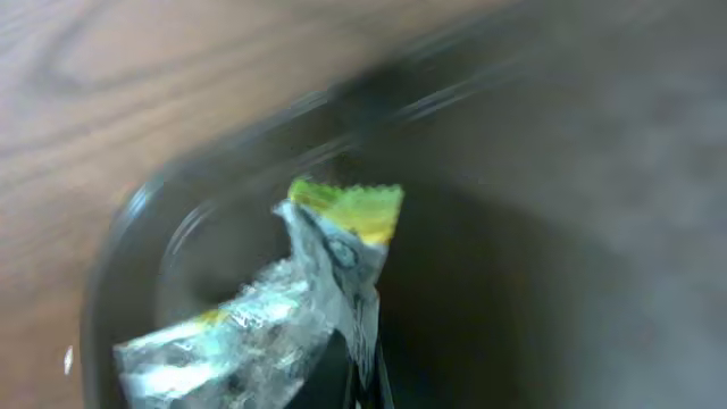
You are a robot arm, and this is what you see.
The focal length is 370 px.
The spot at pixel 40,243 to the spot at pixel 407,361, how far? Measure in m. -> Somewhere around 0.178 m.
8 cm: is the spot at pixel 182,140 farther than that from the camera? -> Yes.
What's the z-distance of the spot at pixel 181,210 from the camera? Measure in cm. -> Somewhere near 14.2 cm.
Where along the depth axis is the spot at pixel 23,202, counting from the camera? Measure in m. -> 0.170 m from the camera.
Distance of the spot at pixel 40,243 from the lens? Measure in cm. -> 16.1 cm, roughly.
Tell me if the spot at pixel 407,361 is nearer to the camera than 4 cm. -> No.
